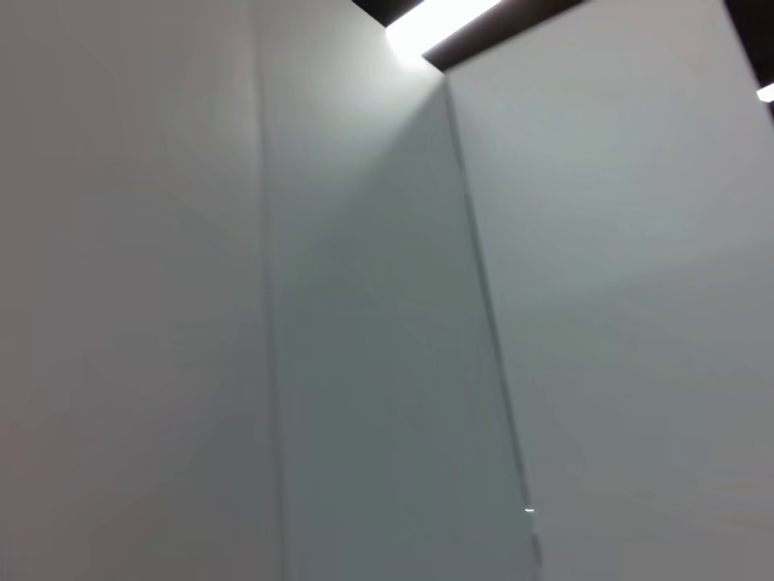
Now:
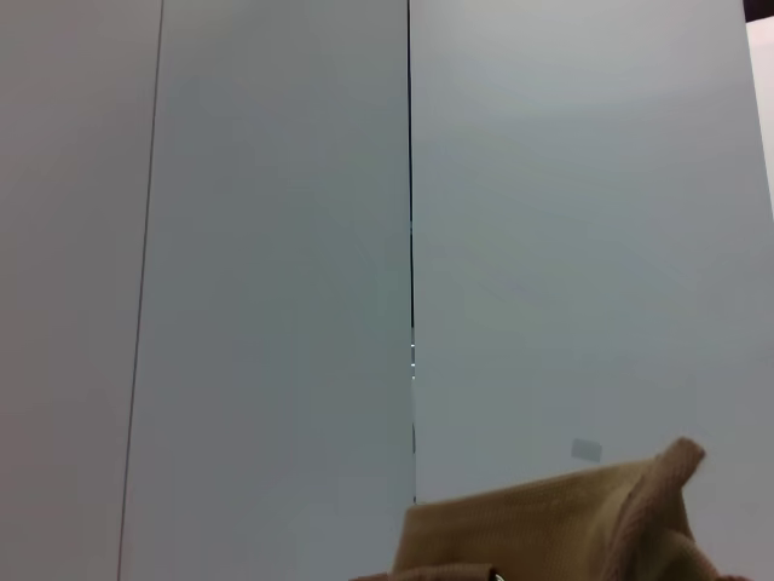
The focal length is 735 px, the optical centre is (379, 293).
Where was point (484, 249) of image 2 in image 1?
[580, 412]
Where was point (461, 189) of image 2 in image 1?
[547, 354]
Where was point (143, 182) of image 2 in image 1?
[265, 406]
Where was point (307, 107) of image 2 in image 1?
[394, 303]
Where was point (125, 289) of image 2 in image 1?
[259, 512]
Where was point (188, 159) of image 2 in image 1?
[299, 376]
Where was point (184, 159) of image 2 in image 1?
[296, 376]
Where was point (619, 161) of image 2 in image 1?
[700, 313]
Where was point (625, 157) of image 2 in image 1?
[705, 309]
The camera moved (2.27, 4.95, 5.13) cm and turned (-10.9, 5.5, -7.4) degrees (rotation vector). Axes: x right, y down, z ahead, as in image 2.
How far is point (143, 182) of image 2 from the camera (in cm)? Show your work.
Match in image 1: (265, 406)
Lens distortion: small
With the camera's turn undone = (265, 406) rotated by (10.9, -5.5, 7.4) degrees = (188, 246)
Parallax in y = 246 − 182 = 64 px
Pixels from centre = 246 − 293 = -47 px
Depth = (focal length × move down − pixels from centre × move ahead) / parallax = (735 × 4.95 − (-47) × 5.13) / 64 = (3638.25 − (-241.11)) / 64 = 3879.36 / 64 = 60.6 cm
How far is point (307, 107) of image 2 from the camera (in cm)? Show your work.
Match in image 1: (394, 303)
Lens distortion: small
With the camera's turn undone = (394, 303) rotated by (10.9, -5.5, 7.4) degrees = (331, 159)
Parallax in y = 159 − 107 = 52 px
Pixels from centre = 159 − 293 = -134 px
Depth = (focal length × move down − pixels from centre × move ahead) / parallax = (735 × 4.95 − (-134) × 5.13) / 52 = (3638.25 − (-687.42)) / 52 = 4325.67 / 52 = 83.2 cm
